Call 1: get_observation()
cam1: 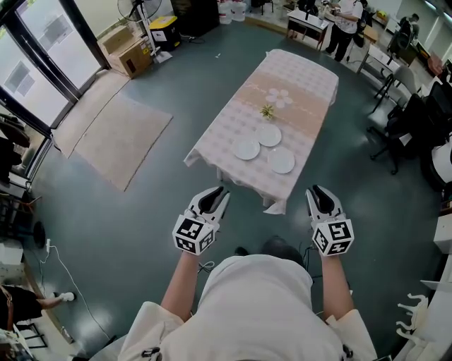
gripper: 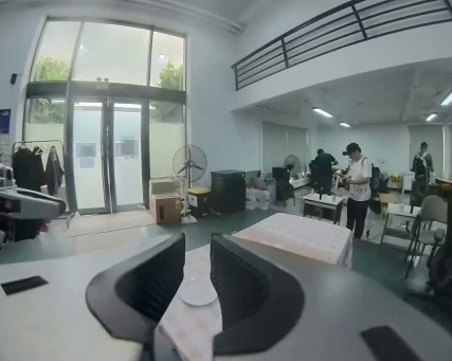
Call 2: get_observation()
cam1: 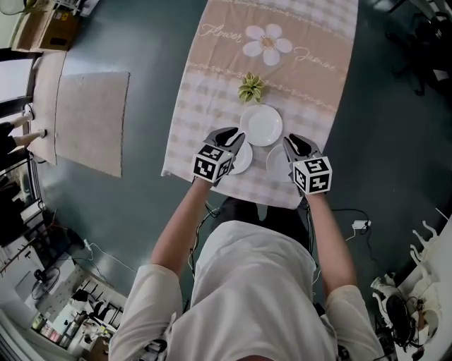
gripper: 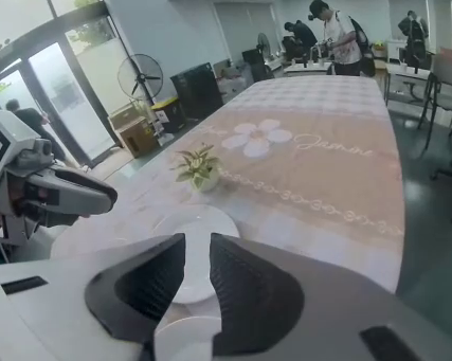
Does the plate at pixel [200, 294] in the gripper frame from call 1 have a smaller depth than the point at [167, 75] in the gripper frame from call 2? Yes
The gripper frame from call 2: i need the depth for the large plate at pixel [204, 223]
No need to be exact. About 0.3 m
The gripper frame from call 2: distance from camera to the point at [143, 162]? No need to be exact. About 2.0 m
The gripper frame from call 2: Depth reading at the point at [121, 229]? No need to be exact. About 0.3 m
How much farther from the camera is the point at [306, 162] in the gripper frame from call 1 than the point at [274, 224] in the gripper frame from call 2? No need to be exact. 5.8 m
